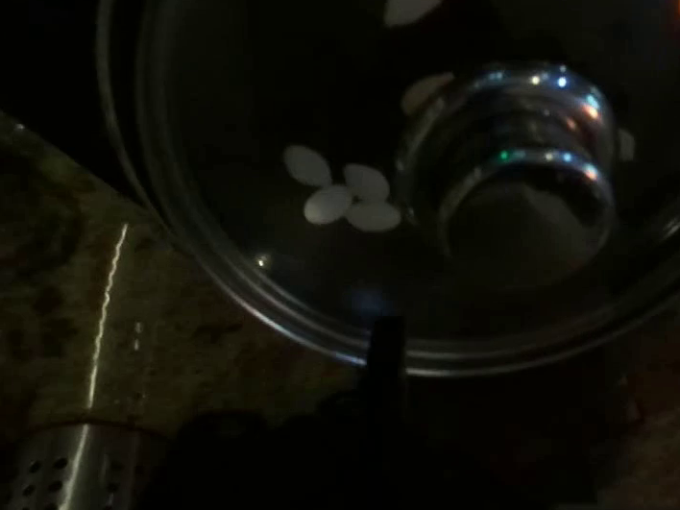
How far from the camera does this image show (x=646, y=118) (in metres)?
0.230

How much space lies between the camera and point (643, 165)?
24.4 centimetres

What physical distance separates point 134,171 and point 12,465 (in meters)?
0.345

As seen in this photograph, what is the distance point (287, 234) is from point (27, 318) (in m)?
0.218

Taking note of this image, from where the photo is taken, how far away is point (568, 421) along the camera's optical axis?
36.3cm

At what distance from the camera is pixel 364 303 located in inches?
10.31

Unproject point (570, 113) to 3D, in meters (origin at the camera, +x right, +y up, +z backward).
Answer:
(0.070, 0.043, -0.210)

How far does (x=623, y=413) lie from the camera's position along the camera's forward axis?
0.346 meters

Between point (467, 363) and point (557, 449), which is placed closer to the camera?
point (467, 363)

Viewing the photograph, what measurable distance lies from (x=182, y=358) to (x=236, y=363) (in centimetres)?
3.2

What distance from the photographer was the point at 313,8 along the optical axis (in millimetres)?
198

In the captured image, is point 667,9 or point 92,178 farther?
point 92,178

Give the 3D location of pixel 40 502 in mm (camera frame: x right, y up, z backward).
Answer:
(-175, -147, -440)

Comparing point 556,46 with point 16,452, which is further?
point 16,452

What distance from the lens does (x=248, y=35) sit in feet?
0.639

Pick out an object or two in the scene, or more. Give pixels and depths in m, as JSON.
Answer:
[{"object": "lid", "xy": [275, 268], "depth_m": 0.245}]

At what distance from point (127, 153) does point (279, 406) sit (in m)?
0.319

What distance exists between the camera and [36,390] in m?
0.449
